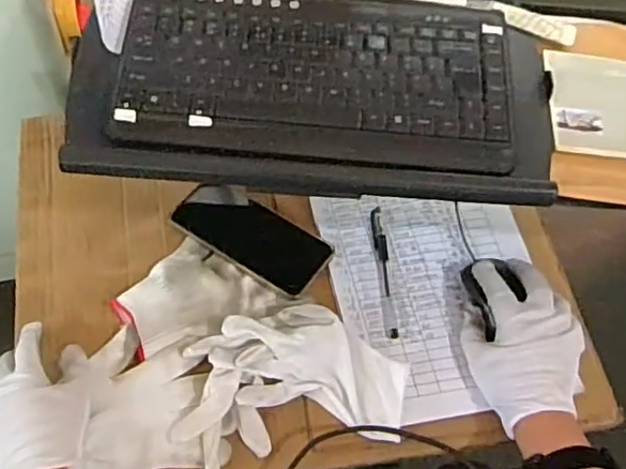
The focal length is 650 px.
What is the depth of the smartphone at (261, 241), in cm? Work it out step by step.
Edge pixels: (186, 197), (316, 275)
True span across the line of sight ≈ 16.0 cm
Span in pixels = √((316 − 186)² + (275 − 197)²) = 152 px
Depth = focal length × true span ÷ span in pixels = 650 × 16.0 ÷ 152 = 68.4 cm
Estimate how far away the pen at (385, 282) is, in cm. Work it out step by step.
Edge pixels: (374, 208), (394, 340)
True span across the line of sight ≈ 13.8 cm
Span in pixels = √((394 − 374)² + (340 − 208)²) = 134 px
Depth = focal length × true span ÷ span in pixels = 650 × 13.8 ÷ 134 = 66.9 cm
